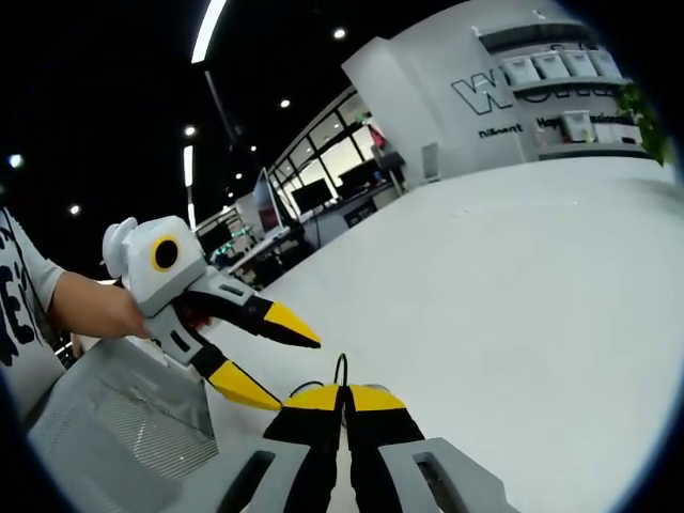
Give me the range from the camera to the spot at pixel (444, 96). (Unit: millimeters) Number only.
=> 1400
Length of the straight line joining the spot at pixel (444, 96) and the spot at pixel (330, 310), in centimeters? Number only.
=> 211.5
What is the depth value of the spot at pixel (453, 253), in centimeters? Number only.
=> 30.3
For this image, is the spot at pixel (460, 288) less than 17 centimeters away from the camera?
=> no
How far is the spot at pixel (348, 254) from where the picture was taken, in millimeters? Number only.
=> 521
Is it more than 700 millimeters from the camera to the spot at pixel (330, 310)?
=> no
